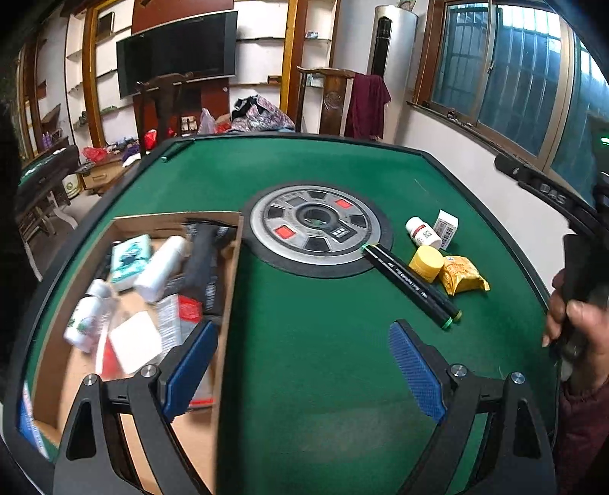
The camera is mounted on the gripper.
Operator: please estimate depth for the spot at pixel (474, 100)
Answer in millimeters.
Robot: 1020
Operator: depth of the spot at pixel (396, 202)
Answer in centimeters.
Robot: 41
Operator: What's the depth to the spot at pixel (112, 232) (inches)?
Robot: 10
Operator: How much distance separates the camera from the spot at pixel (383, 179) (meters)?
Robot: 0.48
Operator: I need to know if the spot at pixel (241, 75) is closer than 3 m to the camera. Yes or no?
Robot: Yes
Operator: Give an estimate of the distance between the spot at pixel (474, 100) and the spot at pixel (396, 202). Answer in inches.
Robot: 61
